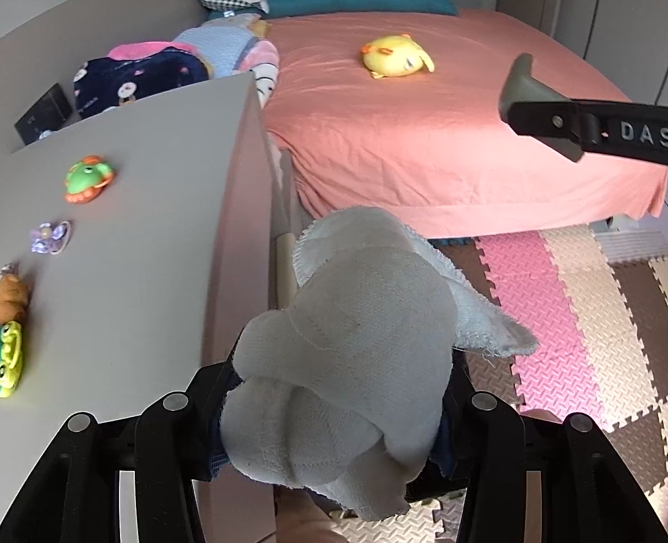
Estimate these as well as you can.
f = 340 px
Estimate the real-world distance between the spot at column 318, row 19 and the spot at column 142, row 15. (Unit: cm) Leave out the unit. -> 91.5
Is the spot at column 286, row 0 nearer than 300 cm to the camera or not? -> Yes
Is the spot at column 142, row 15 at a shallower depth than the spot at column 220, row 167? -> No
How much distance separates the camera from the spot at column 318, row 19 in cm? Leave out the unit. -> 135.7
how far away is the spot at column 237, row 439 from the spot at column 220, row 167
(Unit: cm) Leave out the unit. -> 23.6
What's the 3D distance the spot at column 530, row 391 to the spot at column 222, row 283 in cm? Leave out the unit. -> 91.5
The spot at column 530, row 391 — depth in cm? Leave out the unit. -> 79.7
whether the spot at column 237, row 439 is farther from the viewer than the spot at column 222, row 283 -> No
